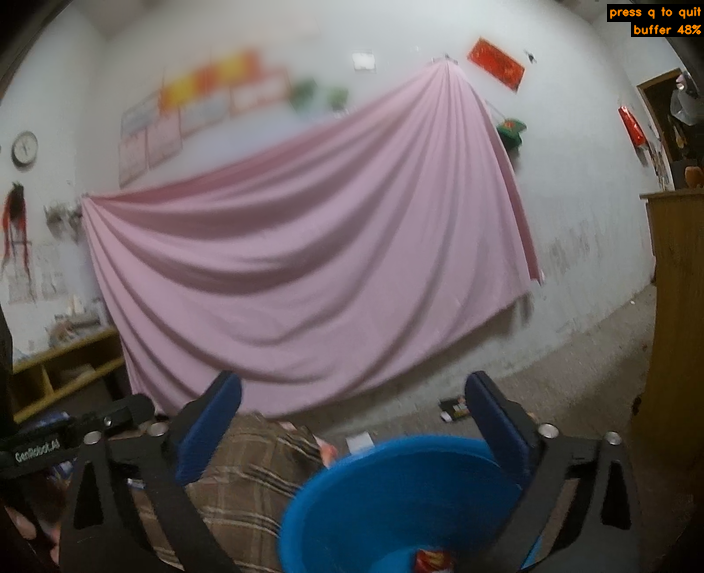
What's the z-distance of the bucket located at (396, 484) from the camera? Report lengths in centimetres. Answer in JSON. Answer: {"answer_cm": 30.8}
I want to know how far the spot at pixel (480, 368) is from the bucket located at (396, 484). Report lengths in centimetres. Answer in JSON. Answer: {"answer_cm": 91.1}
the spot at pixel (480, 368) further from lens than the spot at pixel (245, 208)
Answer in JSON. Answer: {"answer": true}
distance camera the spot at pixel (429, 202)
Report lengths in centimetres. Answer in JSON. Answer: {"answer_cm": 92.2}
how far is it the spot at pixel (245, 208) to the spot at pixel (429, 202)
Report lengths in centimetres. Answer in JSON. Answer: {"answer_cm": 66.0}
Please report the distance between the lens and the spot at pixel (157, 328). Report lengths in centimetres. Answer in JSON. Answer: {"answer_cm": 85.3}
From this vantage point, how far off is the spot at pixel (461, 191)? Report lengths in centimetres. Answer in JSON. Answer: {"answer_cm": 90.8}
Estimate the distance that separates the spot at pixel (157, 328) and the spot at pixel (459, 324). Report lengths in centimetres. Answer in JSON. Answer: {"answer_cm": 115.3}
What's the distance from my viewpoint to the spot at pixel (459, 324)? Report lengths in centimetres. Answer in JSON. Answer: {"answer_cm": 94.5}
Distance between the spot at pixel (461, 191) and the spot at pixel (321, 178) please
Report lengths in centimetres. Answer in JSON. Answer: {"answer_cm": 52.4}
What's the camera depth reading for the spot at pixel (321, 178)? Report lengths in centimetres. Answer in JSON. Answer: {"answer_cm": 88.8}
